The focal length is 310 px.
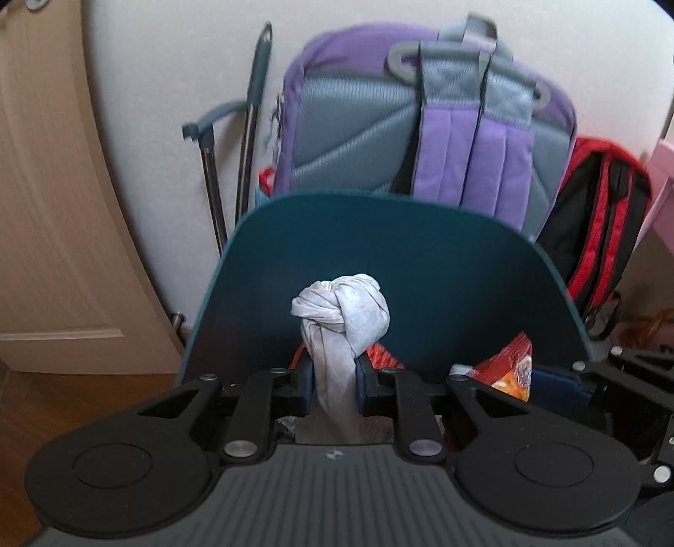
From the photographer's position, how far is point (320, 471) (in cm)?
5.2

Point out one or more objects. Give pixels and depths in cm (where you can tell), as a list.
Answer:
- snack packet [510, 366]: 13.2 cm
- dark teal bin [421, 274]: 27.3 cm
- knotted white rag [341, 311]: 13.0 cm
- wooden door [50, 210]

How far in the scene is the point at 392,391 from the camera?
3.79 inches

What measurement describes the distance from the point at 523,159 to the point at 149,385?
94.6cm

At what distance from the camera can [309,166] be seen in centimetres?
26.3

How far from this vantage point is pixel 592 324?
1.520 ft

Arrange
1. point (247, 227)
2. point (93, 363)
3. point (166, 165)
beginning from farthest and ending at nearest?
1. point (93, 363)
2. point (166, 165)
3. point (247, 227)

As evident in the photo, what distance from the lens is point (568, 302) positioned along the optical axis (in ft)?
0.55

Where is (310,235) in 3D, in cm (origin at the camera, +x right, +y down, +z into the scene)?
(-2.0, -3.3, 24.5)

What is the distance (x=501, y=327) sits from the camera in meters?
0.24

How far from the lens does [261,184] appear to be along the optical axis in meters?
0.38

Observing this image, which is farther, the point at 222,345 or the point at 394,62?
the point at 394,62

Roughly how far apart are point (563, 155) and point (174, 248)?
658mm

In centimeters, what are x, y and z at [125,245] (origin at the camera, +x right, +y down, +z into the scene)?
(-36.4, -5.7, 45.9)

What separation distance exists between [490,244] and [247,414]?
22.9cm

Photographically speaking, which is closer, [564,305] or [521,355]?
[521,355]

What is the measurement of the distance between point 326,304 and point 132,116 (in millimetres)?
483

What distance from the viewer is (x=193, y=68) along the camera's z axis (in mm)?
335
